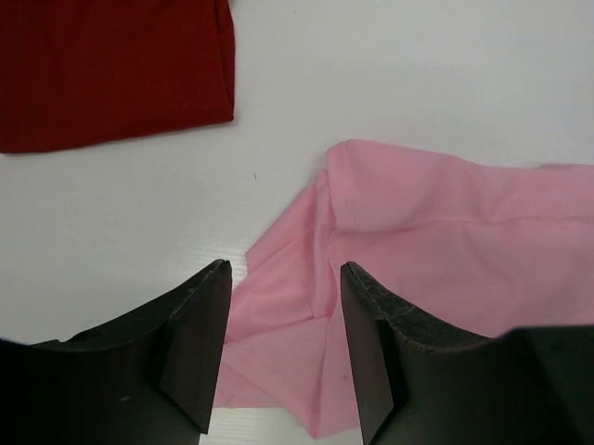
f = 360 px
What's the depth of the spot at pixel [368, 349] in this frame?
9.0 cm.
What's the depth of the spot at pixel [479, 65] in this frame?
37.0 cm.
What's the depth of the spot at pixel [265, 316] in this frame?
33.2 cm.
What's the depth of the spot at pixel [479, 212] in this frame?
33.9 cm.
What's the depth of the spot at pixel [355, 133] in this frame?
36.3 cm.
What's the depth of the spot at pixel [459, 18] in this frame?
38.2 cm.
